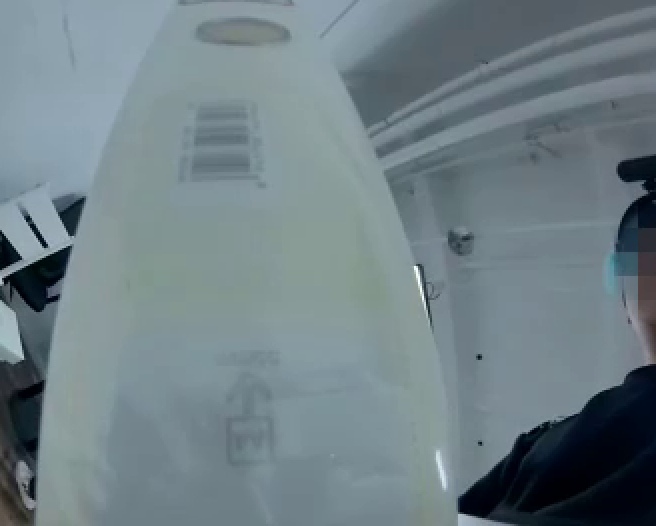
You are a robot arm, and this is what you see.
> Could you check if the spot at pixel x=465, y=293 is closer to the camera than 1.2 m? Return a boolean.
false
> Estimate how far the spot at pixel x=505, y=419 lies from the spot at pixel x=499, y=447 in the physical scene. I need it in m. Reply in plain English.
Between the spot at pixel x=499, y=447 and the spot at pixel x=505, y=419, the distance is 0.35 m.
> The spot at pixel x=505, y=247 — depth in m? Reply in plain English.
The distance from the camera to the spot at pixel x=505, y=247 comes out to 2.58 m.
> i need the depth for the spot at pixel x=505, y=419
I need it in m. Reply in plain English.
The range from the camera to the spot at pixel x=505, y=419 is 2.65 m.
> Give the 3D distance separating the spot at pixel x=421, y=211 and the spot at pixel x=467, y=467. I need it in m. Reply in plain English.
The real-world distance between the spot at pixel x=421, y=211 and the spot at pixel x=467, y=467 is approximately 2.80 m.
> What is the true 3D distance from the spot at pixel x=505, y=247 to the spot at pixel x=471, y=307 in m? Reply in plain English.
The segment joining the spot at pixel x=505, y=247 and the spot at pixel x=471, y=307 has a length of 0.64 m.
> Please report the distance between the lens and the spot at pixel x=421, y=211. I need it in m. Reply in plain English.
The z-distance from the camera to the spot at pixel x=421, y=211 is 2.98 m.
> What's the camera depth reading for the spot at pixel x=467, y=467 in m? Reply in plain English.
The camera depth at the spot at pixel x=467, y=467 is 2.92 m.
